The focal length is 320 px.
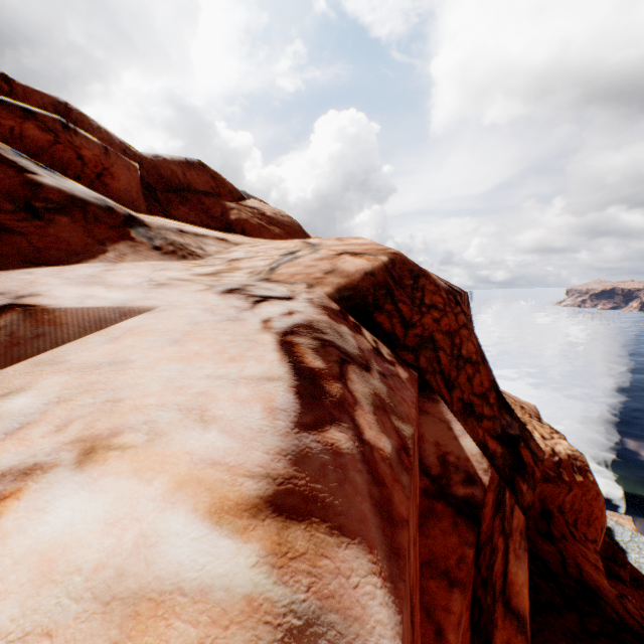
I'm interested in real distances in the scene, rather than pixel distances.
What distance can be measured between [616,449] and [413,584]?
184ft

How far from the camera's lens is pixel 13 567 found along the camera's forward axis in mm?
1396

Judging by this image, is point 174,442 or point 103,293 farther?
point 103,293

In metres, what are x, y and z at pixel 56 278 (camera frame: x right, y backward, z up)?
(-4.23, -5.14, 0.70)

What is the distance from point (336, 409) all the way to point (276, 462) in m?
0.76

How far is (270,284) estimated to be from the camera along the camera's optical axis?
606 cm

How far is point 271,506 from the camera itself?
1.75m

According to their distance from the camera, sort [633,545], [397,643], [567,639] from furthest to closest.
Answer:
[633,545]
[567,639]
[397,643]

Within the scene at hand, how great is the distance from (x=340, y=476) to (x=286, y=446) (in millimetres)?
410

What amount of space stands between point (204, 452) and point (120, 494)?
0.47m

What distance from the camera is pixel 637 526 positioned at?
28.9 metres

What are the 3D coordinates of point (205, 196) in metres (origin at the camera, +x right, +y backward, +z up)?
(-6.60, -18.30, 7.12)

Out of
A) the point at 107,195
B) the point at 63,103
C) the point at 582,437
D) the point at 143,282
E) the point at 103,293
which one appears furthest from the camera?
the point at 582,437

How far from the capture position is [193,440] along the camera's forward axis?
2.10 meters

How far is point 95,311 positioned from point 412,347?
16.2 feet

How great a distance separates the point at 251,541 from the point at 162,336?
2.69m

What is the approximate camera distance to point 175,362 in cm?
307

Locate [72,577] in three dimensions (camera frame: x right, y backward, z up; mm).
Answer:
(-1024, -1324, -1049)

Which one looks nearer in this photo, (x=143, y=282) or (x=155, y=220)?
(x=143, y=282)

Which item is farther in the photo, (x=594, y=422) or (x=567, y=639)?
(x=594, y=422)

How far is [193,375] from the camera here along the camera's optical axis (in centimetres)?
286

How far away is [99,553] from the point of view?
141 centimetres

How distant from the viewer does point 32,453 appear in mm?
2119
